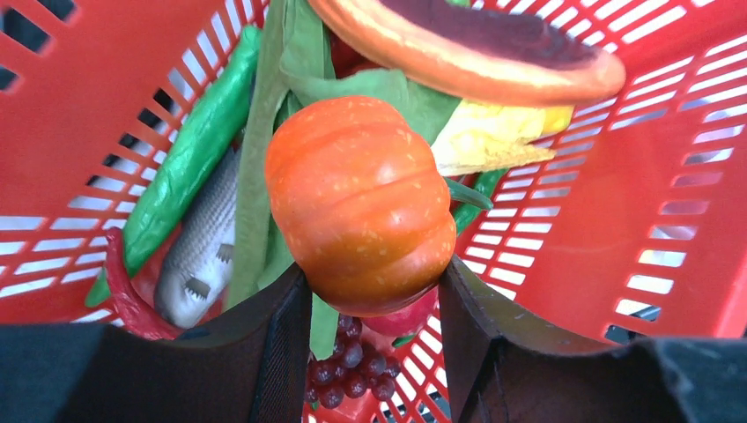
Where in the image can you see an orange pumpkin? (356, 198)
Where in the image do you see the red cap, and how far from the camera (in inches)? This photo doesn't show any red cap.
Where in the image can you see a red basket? (53, 96)
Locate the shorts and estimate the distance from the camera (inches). I'd need a view that shows the shorts, and this one doesn't.
